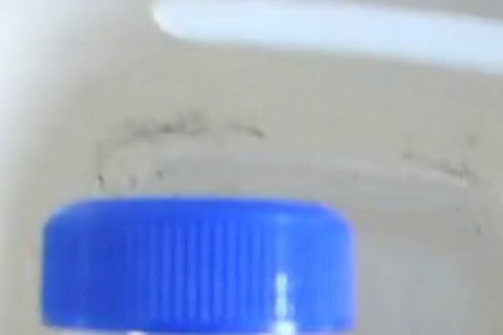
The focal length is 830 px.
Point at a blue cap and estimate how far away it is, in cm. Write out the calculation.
Position in the image: (132, 265)
Endpoints: (198, 199), (198, 334)
Size in the image = 334 - 199 = 135 px
True size: about 1.2 cm
Depth = focal length * true size / size in the image = 830 * 1.2 / 135 = 7.4 cm
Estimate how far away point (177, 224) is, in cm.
7.1
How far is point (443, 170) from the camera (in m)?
0.249
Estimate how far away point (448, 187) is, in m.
0.250
